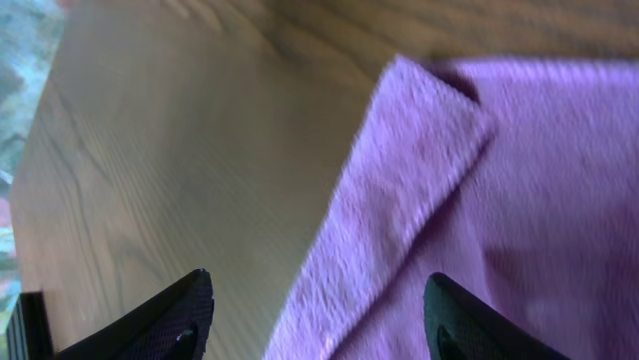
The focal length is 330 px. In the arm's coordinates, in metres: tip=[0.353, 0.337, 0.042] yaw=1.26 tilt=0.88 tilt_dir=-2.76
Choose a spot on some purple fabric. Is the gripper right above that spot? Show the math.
Purple fabric: at (486, 196)
Spot straight below the gripper: (377, 286)
Offset right in the picture ≈ 0.040 m
Offset up in the picture ≈ 0.032 m
Picture right, in the arm's axes = (cos(yaw), sin(yaw)) = (cos(1.26), sin(1.26)) = (0.306, 0.952)
Picture up, in the arm's axes = (-sin(yaw), cos(yaw)) = (-0.952, 0.306)
Move = offset right * picture right + offset up * picture up = 0.040 * (0.306, 0.952) + 0.032 * (-0.952, 0.306) = (-0.018, 0.048) m
Target = tip + move = (0.353, 0.337) + (-0.018, 0.048) = (0.335, 0.385) m
Distance to move = sqrt((-0.018)^2 + 0.048^2) = 0.051 m
Lined up (within 0.02 m)? 0.051 >= 0.02, so no
